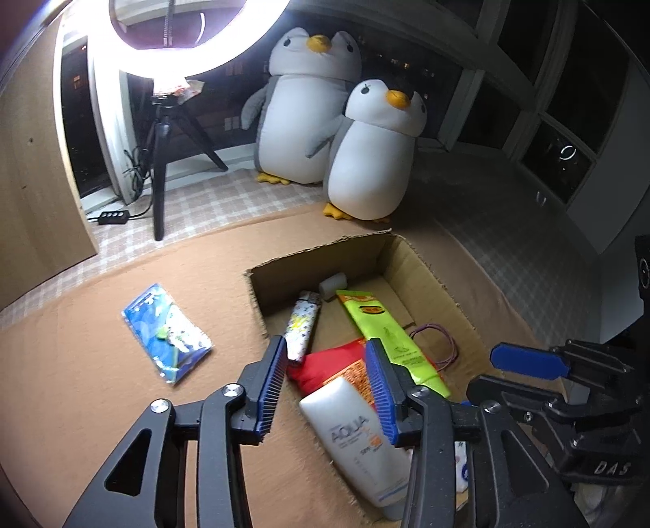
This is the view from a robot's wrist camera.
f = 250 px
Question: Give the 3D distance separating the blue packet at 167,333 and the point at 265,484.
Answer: 173 mm

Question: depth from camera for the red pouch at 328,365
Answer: 192 mm

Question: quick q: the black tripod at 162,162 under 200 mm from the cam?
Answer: No

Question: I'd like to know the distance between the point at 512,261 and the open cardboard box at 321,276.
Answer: 407 mm

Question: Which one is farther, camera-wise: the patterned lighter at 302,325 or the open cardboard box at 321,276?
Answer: The open cardboard box

